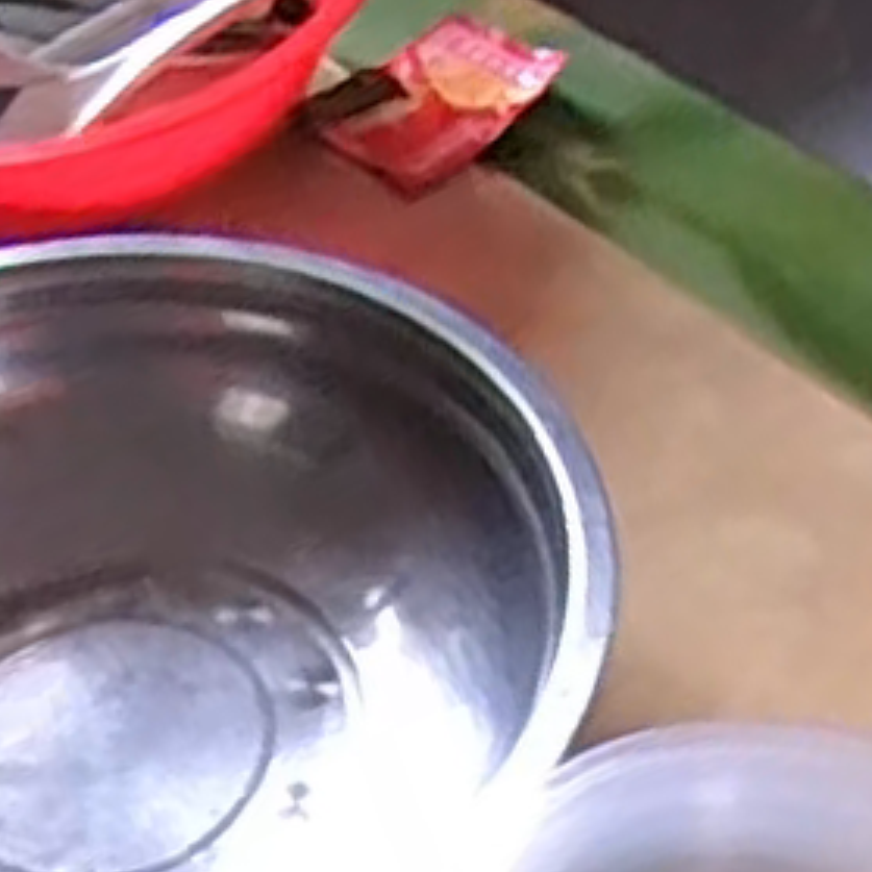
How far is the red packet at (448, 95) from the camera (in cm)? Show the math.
Edges: (356, 166), (561, 50)
True span ≈ 8.7 cm
Span in the image = √((561 − 356)² + (166 − 50)²) = 236 px
Focal length ≈ 1870 px
Distance from the camera = focal length × true span ÷ span in the image = 1870 × 8.7 ÷ 236 = 68.9 cm
